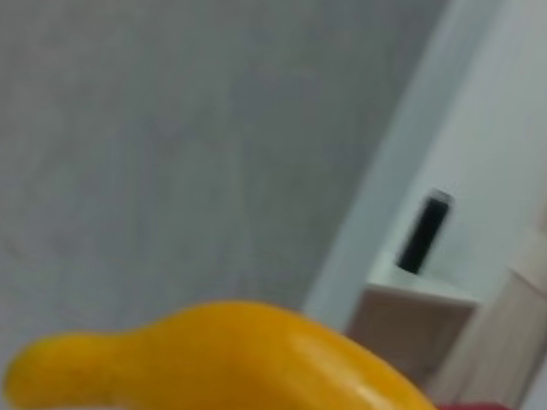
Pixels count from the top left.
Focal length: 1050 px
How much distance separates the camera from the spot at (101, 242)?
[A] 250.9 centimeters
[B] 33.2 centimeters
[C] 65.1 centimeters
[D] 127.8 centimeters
[C] 65.1 centimeters
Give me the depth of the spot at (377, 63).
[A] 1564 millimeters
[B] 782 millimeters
[B] 782 millimeters
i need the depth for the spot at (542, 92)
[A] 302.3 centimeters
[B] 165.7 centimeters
[A] 302.3 centimeters
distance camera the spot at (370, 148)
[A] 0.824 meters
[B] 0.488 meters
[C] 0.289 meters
[A] 0.824 meters
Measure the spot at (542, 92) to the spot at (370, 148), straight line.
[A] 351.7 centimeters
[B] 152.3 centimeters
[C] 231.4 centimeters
[C] 231.4 centimeters
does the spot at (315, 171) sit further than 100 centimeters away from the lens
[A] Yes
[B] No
[B] No
